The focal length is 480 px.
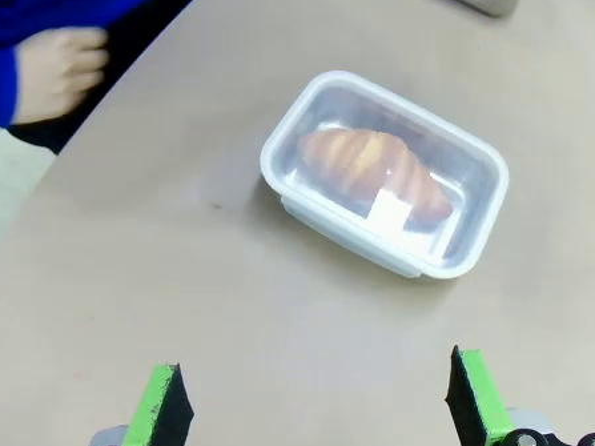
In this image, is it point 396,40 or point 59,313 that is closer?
point 59,313

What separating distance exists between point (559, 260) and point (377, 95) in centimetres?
23.8

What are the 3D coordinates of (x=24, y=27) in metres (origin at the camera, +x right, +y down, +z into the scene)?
(-0.282, -0.202, 0.416)

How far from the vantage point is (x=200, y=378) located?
1.215ft

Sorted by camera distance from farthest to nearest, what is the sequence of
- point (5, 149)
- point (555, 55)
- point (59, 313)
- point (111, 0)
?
point (5, 149)
point (555, 55)
point (111, 0)
point (59, 313)

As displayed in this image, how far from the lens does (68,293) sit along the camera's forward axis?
38.9 centimetres

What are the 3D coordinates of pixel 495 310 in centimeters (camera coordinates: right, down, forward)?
(17.7, 7.8, 40.3)

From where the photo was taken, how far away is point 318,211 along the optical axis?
0.379 m

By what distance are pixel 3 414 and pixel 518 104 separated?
0.601m

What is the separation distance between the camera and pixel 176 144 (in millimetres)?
447

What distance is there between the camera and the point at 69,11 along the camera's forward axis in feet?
1.451

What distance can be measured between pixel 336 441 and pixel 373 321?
0.104m

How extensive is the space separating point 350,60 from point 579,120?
276 millimetres

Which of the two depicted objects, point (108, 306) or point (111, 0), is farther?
point (111, 0)

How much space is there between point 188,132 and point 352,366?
26.3 cm

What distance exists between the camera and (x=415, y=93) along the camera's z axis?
484mm

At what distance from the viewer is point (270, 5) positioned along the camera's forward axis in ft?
1.708

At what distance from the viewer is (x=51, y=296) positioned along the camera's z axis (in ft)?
1.270

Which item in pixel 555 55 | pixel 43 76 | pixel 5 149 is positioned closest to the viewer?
pixel 43 76

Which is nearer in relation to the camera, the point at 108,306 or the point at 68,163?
the point at 108,306

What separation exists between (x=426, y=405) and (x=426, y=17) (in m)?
0.427

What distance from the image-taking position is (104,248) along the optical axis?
1.331 ft

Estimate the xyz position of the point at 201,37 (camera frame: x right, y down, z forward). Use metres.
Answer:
(-0.106, -0.203, 0.498)
